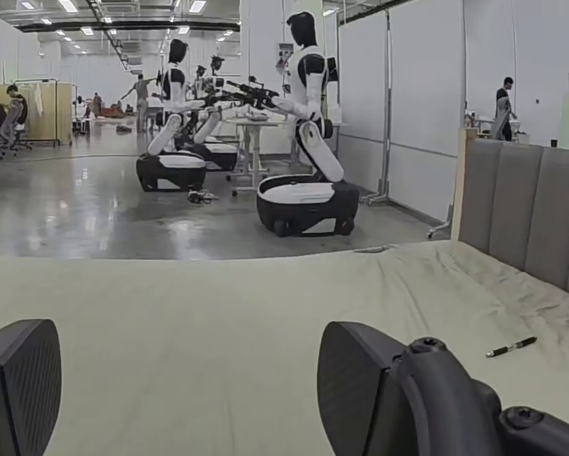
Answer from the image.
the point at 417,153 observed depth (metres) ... 3.21
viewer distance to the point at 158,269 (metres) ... 1.02
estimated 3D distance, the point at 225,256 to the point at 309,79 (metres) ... 1.26
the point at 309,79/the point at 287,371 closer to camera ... point at 287,371
